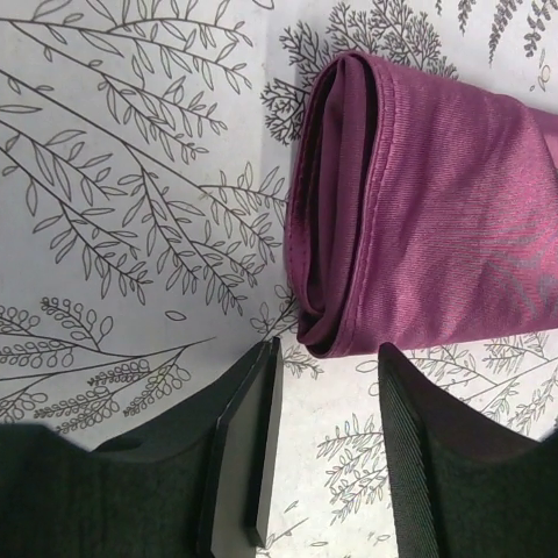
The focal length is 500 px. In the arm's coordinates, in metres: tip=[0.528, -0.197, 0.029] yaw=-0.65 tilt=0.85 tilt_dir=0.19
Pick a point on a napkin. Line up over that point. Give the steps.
Napkin: pixel (449, 250)
Going straight down, the gripper lands at: (326, 347)
Offset right in the picture ~ 0.042 m
Offset up in the picture ~ 0.026 m
Picture right, in the arm's axes = (cos(yaw), sin(yaw)) = (cos(-0.65), sin(-0.65)) = (0.796, -0.605)
Picture up, in the arm's axes = (-sin(yaw), cos(yaw)) = (0.605, 0.796)
Move = offset right * picture right + offset up * picture up = 0.042 * (0.796, -0.605) + 0.026 * (0.605, 0.796) = (0.049, -0.005) m
Goal = tip + move = (0.528, -0.197) + (0.049, -0.005) = (0.577, -0.202) m
Length of the move = sqrt(0.049**2 + (-0.005)**2) = 0.049 m
Lined up before moving (within 0.02 m)? 0.049 >= 0.02, so no
